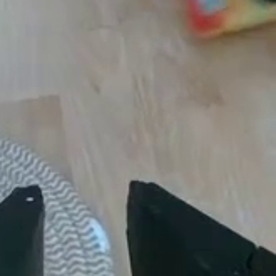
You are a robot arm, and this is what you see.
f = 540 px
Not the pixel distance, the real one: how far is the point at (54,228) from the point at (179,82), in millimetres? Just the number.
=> 115
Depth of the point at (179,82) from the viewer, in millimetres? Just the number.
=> 327
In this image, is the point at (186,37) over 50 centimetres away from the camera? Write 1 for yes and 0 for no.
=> 0
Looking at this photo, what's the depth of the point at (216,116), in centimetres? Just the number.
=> 31.8
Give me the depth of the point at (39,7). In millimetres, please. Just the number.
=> 349
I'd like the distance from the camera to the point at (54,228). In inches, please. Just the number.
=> 10.8
